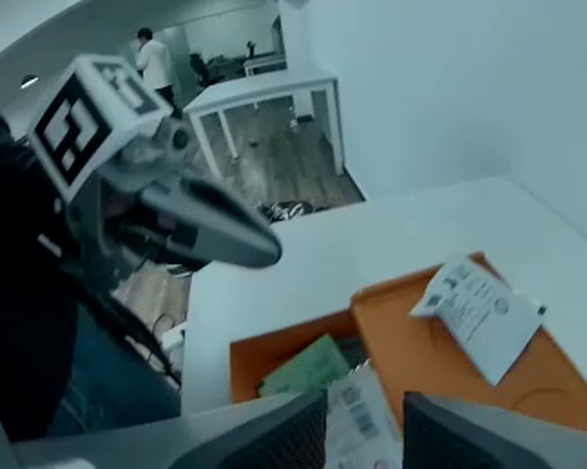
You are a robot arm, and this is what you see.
### please estimate depth for pixel (308,263)
(Unit: mm)
378 mm

### Please tell me the depth of pixel (432,220) as seen from the camera. (Unit: mm)
385 mm

### Pixel (316,60) is how far from the camera (mm)?
2299 mm

### Pixel (269,17) is further than pixel (308,401) by how much (mm)?
4657 mm

### Of pixel (500,196) and pixel (528,375), which lies nearer to the camera?
pixel (528,375)

### distance from pixel (432,220) to pixel (528,375) (mm)?
291 mm

